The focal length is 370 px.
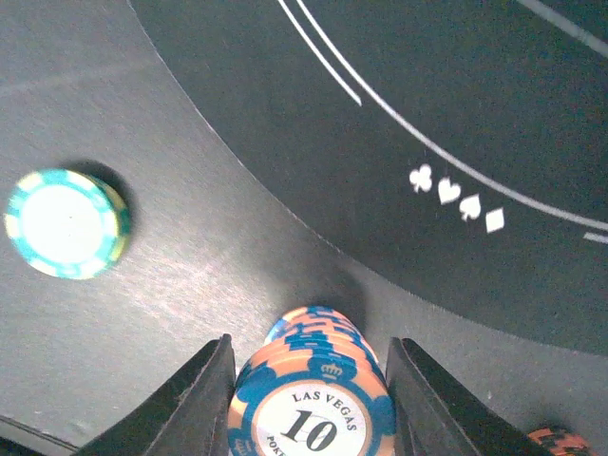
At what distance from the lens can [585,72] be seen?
0.428ft

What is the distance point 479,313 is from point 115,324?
5.78 inches

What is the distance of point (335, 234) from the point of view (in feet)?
0.464

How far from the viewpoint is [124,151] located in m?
0.139

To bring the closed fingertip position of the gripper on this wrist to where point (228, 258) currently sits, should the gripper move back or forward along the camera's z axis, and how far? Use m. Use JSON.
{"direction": "forward", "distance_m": 0.050}

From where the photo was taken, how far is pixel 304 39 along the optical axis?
12.9 cm

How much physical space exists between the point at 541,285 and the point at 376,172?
0.261 ft

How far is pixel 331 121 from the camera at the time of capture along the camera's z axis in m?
0.134

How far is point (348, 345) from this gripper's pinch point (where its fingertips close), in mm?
10

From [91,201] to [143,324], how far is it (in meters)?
0.053

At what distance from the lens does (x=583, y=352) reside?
150mm

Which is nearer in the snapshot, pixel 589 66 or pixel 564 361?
pixel 589 66

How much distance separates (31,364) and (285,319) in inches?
4.32

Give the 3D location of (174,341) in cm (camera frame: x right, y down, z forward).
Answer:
(-5.2, 4.6, 15.2)

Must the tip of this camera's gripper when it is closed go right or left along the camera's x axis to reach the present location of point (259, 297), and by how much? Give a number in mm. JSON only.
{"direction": "left", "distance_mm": 19}

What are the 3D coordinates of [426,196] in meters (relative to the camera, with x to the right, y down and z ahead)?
(0.047, -0.012, 0.139)

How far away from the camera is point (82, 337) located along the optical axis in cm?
15.2

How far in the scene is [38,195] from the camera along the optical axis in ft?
0.430

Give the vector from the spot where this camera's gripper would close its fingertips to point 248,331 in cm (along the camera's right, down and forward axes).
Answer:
(-2.4, 0.8, 5.5)

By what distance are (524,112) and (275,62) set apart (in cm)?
9.2

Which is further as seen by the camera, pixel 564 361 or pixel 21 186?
pixel 564 361

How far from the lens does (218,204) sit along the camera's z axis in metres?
0.142

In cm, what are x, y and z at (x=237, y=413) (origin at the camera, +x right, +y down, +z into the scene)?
(-1.5, 4.3, 8.7)

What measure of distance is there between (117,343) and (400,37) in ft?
0.527
